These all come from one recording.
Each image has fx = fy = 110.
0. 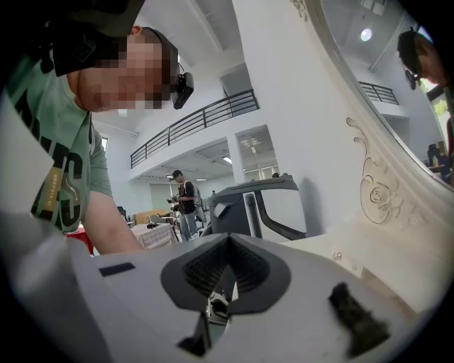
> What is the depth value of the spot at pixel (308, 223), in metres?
It's about 0.82 m away.
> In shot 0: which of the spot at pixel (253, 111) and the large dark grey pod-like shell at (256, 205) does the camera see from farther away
My answer is the spot at pixel (253, 111).
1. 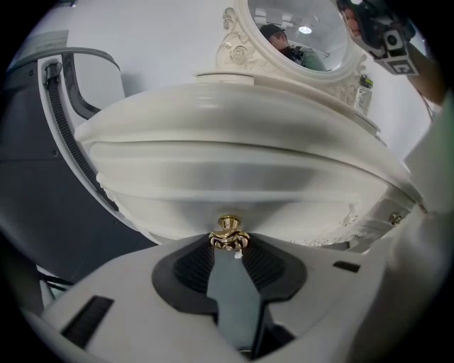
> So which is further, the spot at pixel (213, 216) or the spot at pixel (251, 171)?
The spot at pixel (213, 216) is the more distant one.
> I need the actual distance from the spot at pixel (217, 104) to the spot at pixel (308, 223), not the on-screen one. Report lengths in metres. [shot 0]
It comes to 3.62 m.
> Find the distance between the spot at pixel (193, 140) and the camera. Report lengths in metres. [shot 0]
2.84 m, roughly.
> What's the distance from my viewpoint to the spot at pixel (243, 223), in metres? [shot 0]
Maybe 0.64 m.
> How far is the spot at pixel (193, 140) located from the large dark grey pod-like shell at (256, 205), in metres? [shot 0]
roughly 2.84 m
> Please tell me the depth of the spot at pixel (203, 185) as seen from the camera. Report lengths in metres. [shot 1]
I'd say 0.08 m.
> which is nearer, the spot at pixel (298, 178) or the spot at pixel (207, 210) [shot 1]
The spot at pixel (298, 178) is closer.
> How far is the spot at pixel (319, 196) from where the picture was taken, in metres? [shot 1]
Around 0.08 m.
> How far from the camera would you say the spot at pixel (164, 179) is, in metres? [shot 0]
5.60 m from the camera.
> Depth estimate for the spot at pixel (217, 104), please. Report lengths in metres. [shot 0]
That's 2.84 m.
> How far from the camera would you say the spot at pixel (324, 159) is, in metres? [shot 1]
About 0.06 m.
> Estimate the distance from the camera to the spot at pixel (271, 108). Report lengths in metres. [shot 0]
About 1.25 m from the camera.
